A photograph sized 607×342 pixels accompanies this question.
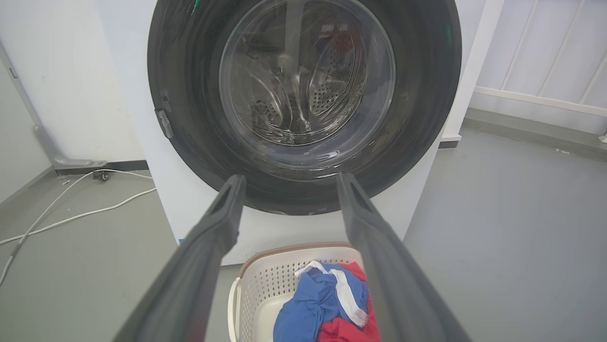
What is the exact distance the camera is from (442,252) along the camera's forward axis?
70.1cm

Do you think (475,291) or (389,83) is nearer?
(389,83)

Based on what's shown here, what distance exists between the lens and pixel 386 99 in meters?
0.424

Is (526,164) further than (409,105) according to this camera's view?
Yes

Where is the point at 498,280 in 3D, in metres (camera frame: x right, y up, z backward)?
(0.547, -0.325, -0.616)

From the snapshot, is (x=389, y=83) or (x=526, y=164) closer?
(x=389, y=83)

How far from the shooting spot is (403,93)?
400 mm

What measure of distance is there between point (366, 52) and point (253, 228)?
447mm

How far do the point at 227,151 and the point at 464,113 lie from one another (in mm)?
1294

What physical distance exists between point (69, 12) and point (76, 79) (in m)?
0.233

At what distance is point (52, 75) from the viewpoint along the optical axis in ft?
2.686

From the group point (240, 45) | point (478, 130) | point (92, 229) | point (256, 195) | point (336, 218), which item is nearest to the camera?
point (240, 45)

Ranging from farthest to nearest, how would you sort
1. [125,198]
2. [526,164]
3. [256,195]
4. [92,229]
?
[526,164] > [125,198] > [92,229] > [256,195]

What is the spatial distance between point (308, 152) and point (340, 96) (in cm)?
13.4

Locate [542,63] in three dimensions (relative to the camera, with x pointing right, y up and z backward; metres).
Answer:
(1.429, 0.592, -1.286)

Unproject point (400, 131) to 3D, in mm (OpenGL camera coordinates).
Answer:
(183, 59, -427)

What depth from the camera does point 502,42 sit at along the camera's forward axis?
1359 millimetres

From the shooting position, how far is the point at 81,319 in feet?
1.707

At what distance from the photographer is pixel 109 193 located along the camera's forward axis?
3.072ft

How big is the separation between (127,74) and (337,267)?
1.755ft

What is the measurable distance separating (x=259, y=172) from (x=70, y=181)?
3.605 ft

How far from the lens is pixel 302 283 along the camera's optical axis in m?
0.512

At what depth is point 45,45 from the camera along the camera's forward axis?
2.513ft
